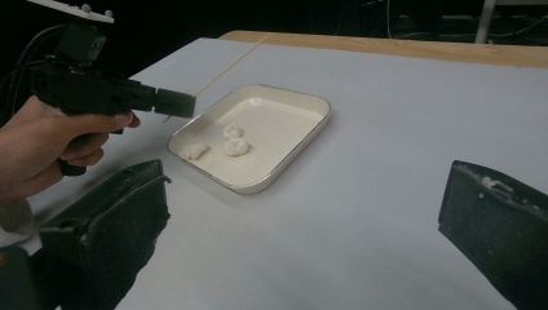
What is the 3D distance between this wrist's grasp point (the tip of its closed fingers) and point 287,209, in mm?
130

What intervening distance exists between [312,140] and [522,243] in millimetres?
234

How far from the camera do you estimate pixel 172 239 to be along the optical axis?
24.1 cm

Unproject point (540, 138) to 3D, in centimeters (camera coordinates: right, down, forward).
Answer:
(22.0, -1.3, 23.0)

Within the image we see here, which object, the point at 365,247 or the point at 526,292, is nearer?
the point at 526,292

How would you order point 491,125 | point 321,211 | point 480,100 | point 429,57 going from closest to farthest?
point 321,211
point 491,125
point 480,100
point 429,57

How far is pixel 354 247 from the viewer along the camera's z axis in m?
0.199

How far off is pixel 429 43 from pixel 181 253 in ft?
1.498

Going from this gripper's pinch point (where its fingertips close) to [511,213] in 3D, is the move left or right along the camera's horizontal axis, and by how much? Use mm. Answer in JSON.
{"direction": "right", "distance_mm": 44}

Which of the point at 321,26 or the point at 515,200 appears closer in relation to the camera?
the point at 515,200

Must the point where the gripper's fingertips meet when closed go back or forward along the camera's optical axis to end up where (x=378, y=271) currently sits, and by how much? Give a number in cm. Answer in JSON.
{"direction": "forward", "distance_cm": 7.1}

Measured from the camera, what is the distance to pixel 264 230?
0.227 m

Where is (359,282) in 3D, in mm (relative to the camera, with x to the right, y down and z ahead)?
(56, 83, 181)

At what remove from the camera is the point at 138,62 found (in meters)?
0.894

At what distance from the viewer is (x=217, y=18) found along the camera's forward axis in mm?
1109

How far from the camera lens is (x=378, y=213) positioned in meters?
0.214

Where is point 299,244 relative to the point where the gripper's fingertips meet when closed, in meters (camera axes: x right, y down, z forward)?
(0.010, 0.061, 0.098)

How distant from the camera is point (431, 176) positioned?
0.748 feet

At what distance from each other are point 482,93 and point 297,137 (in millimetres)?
196

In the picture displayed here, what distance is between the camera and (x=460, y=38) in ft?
5.231

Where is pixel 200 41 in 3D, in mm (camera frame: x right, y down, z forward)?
(-166, -259, 642)

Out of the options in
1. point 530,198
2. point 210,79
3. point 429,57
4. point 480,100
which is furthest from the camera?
point 210,79

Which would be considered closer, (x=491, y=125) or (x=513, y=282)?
(x=513, y=282)

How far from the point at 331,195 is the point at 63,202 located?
0.971 feet

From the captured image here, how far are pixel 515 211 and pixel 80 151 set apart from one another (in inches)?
12.68

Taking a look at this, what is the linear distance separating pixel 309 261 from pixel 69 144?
0.813ft

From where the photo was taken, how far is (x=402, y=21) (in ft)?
5.711
